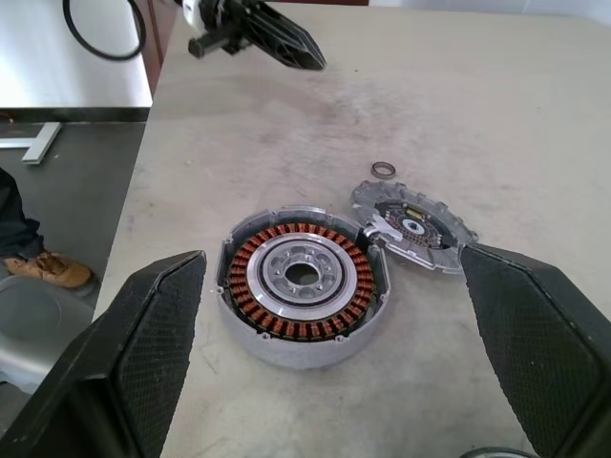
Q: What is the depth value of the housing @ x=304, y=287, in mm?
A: Approx. 200 mm
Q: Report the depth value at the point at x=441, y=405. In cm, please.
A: Approx. 17.5 cm
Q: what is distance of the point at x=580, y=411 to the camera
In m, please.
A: Approx. 0.059 m
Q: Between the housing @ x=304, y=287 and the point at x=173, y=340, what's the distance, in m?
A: Approx. 0.126 m
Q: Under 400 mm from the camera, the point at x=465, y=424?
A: Yes
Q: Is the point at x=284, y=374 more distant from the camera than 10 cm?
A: Yes
